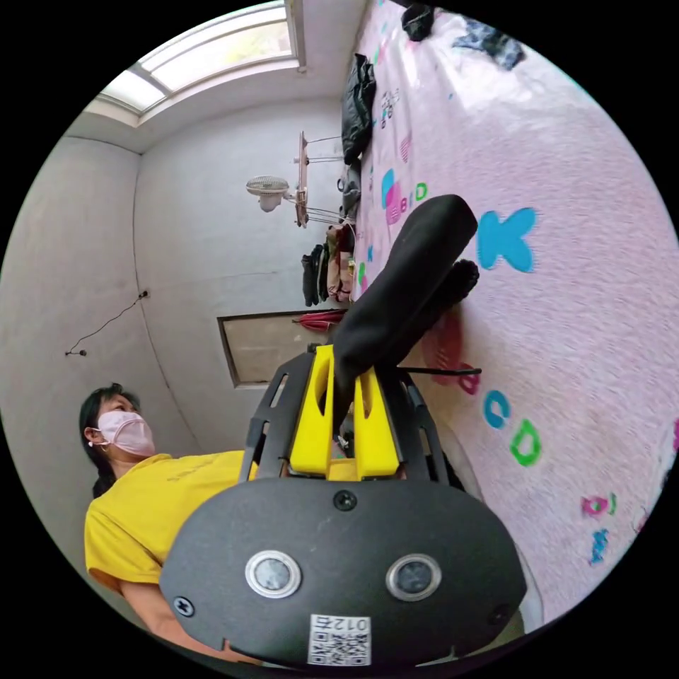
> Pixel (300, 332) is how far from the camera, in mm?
2199 mm
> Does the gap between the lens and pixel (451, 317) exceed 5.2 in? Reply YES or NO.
YES
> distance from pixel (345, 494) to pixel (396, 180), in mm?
668 mm
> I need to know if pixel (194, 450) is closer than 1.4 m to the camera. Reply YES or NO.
NO
